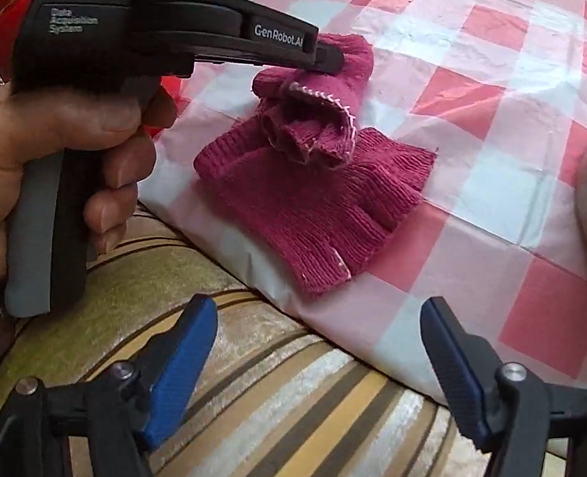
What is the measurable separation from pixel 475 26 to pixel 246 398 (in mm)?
324

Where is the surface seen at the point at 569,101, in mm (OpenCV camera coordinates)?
(204, -98, 190)

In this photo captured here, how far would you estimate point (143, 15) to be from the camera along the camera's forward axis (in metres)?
0.087

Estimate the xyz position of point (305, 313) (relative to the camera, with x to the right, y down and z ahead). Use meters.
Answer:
(0.006, 0.042, 0.195)

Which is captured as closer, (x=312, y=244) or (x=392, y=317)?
(x=392, y=317)

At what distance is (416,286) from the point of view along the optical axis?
182mm

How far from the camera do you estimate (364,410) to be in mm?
146

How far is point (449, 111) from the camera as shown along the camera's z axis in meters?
0.214

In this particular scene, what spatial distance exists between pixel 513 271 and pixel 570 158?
0.309 ft

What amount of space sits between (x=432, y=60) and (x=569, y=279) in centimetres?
18.9

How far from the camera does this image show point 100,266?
0.187 m

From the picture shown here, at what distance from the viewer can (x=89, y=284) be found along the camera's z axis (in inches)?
6.90

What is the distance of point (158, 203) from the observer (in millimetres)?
249

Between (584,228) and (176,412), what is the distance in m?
0.220

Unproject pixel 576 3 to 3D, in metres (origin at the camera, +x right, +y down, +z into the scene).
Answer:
(0.299, -0.244, 0.223)

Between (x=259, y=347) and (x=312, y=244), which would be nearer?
(x=259, y=347)

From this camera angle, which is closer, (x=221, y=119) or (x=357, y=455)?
(x=357, y=455)

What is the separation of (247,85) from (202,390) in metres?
0.232

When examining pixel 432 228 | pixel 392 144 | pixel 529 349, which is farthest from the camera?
pixel 392 144

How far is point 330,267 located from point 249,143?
0.313 feet

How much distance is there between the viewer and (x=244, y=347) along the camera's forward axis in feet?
0.546

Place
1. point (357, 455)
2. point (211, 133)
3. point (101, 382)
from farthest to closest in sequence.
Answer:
point (211, 133)
point (357, 455)
point (101, 382)

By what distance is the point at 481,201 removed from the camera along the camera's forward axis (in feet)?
0.615
